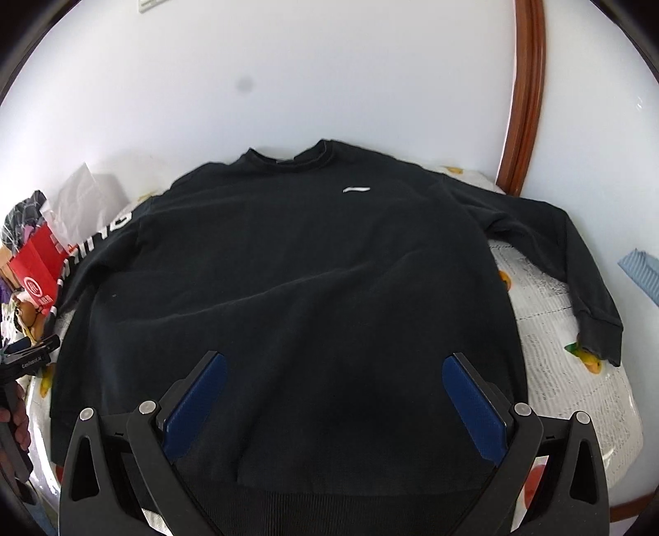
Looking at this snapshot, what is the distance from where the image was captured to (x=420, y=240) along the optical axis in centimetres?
31.3

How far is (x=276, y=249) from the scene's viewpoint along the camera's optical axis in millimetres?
320

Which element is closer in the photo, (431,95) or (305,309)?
(305,309)

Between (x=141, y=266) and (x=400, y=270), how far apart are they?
363mm

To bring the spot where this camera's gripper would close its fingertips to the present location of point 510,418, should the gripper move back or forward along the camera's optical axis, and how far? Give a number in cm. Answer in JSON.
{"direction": "back", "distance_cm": 6.9}

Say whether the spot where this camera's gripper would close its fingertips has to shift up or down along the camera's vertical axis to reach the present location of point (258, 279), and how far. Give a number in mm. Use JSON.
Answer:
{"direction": "up", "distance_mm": 37}

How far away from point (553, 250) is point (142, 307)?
59.8cm

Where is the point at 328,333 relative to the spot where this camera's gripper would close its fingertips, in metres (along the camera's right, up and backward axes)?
(-0.005, -0.007, -0.081)

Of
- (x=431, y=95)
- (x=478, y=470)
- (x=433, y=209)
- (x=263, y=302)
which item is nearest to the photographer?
(x=478, y=470)

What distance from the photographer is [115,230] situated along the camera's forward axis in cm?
39.4

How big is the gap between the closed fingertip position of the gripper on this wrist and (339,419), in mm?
72

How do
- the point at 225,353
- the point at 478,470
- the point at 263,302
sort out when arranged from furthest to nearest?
the point at 263,302 → the point at 225,353 → the point at 478,470

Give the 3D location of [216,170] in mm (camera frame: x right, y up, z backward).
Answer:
(-245, 229, -463)

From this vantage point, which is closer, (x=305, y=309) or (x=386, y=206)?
(x=305, y=309)

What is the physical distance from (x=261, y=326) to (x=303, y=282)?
0.07 m

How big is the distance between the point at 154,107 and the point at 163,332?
52.5 centimetres

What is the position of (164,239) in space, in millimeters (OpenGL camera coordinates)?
(-268, 65, -341)

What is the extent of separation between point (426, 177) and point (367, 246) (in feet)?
0.75

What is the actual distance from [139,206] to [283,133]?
363mm

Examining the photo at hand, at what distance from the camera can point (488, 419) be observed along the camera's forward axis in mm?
65

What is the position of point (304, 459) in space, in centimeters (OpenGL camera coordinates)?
(-2.0, -12.4, -14.6)

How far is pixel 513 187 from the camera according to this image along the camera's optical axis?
535mm

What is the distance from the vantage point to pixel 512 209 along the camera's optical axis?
36.7cm

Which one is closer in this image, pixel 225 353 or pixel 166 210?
pixel 225 353

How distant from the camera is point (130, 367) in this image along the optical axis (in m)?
0.18

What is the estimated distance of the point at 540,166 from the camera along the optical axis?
1.404 ft

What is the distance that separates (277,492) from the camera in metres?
0.13
